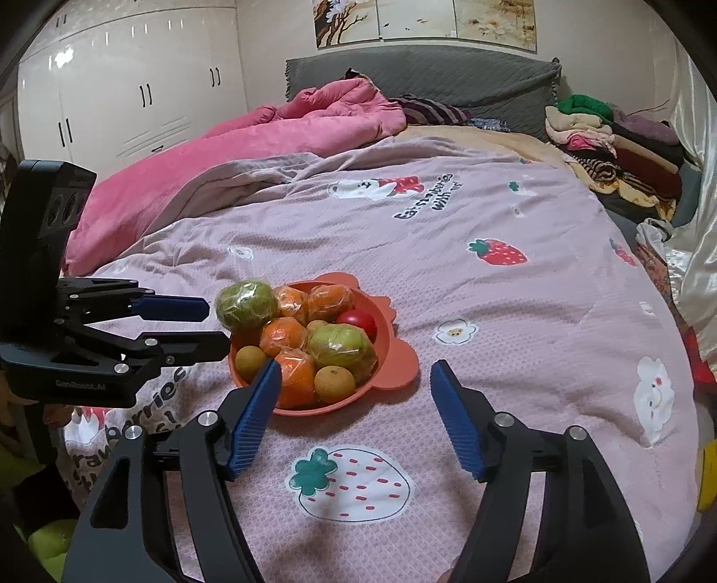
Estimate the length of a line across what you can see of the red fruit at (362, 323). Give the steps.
Actual size ≈ 3.3 cm
Edge pixels: (343, 313), (377, 331)
Size in pixels = √((377 - 343)² + (331 - 313)²) = 38 px
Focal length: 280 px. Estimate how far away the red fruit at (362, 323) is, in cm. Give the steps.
Distance from the camera = focal length × actual size / size in pixels = 280 × 3.3 / 38 = 24.3 cm
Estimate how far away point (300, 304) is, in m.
0.240
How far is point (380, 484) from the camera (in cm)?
13.9
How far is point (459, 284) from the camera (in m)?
0.256
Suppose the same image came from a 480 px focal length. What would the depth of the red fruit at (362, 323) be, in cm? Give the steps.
Distance from the camera = focal length × actual size / size in pixels = 480 × 3.3 / 38 = 41.7 cm
